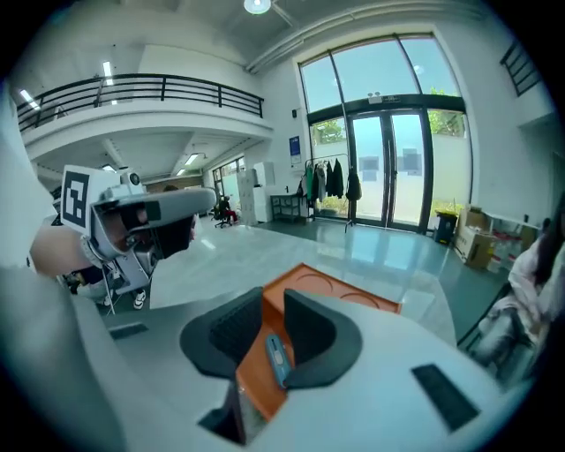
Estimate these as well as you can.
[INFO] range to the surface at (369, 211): 249 centimetres
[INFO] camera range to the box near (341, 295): 22 centimetres
